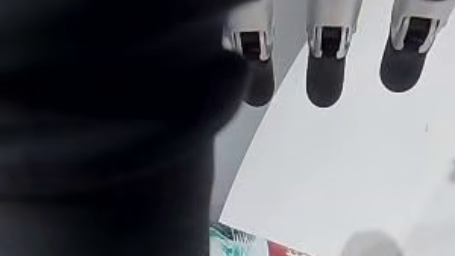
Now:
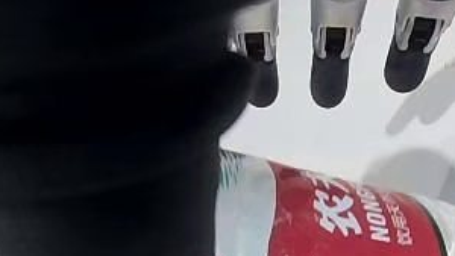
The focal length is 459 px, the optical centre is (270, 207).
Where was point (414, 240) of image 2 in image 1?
out of view
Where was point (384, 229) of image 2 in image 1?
out of view
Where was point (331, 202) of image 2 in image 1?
out of view
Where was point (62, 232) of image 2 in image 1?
on the gripper
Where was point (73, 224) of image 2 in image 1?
on the gripper
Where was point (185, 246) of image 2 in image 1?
on the gripper
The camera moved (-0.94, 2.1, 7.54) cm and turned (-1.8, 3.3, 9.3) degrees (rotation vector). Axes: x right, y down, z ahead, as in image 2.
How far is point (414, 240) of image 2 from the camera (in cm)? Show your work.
In image 1: out of view, so can't triangulate
Depth by eye ≈ 11.2 cm
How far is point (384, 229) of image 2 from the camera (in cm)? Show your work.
In image 1: out of view, so can't triangulate
Depth by eye ≈ 10.9 cm
